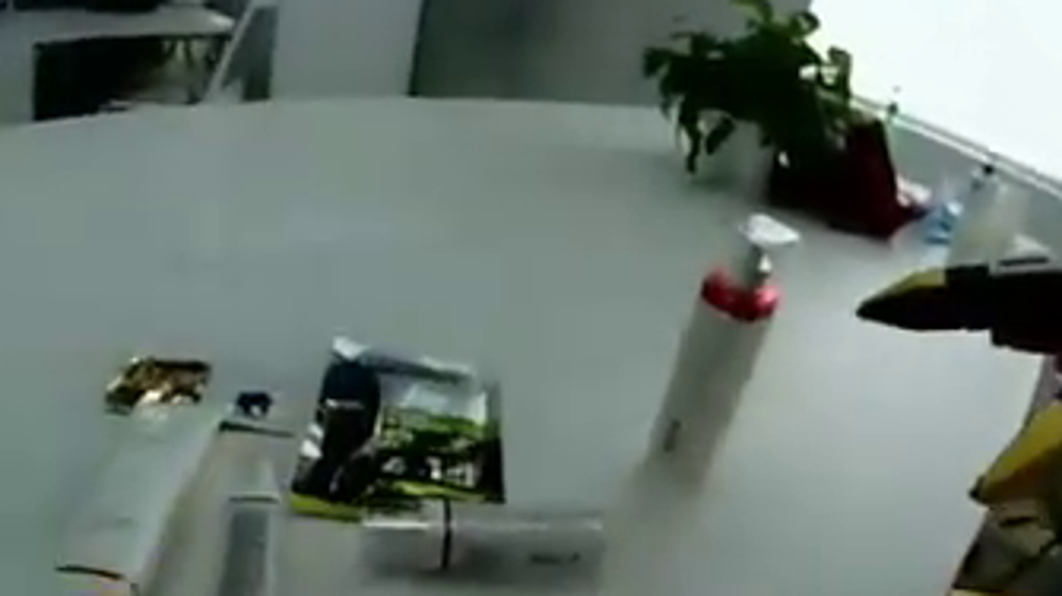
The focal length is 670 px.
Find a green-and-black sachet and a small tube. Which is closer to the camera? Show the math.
Green-and-black sachet: at (404, 432), depth ≈ 39.3 cm
Small tube: at (483, 543), depth ≈ 30.4 cm
Compare the depths: 30.4 < 39.3
Closer: small tube
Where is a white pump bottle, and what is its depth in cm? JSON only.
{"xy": [718, 362], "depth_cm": 36.5}
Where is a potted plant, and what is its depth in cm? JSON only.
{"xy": [762, 87], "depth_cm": 100.6}
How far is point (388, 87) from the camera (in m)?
3.081
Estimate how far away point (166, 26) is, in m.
2.069
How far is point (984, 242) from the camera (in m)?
1.128
